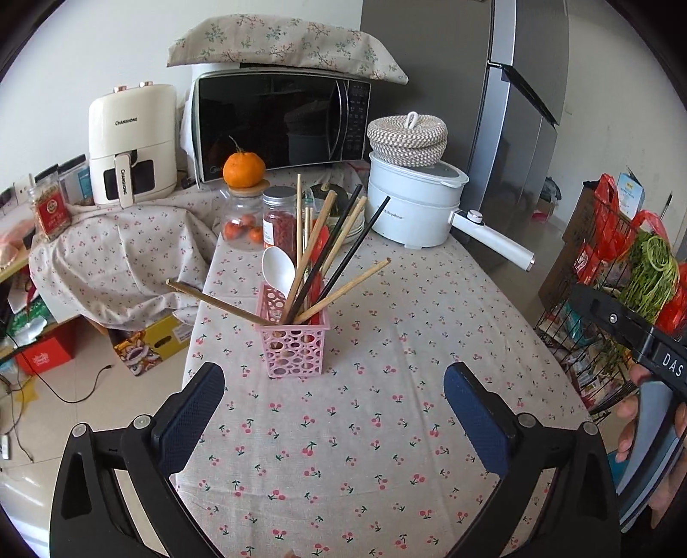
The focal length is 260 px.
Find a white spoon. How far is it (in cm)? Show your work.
Pixel: (279, 268)
Endpoints: (267, 283), (289, 257)
Size in the image = √((289 − 267)² + (283 − 257)²) = 34 px
Real size ≈ 3.9 cm
Distance = focal length × real size / size in the image = 260 × 3.9 / 34 = 29.8 cm
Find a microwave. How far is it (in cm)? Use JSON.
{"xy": [279, 120], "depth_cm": 51.2}
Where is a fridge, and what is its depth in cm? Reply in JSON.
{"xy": [515, 107], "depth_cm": 45.7}
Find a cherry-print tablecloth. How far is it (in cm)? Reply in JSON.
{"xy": [387, 429], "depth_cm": 27.6}
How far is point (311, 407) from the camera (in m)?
0.293
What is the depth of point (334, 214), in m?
0.520
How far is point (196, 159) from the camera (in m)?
0.475
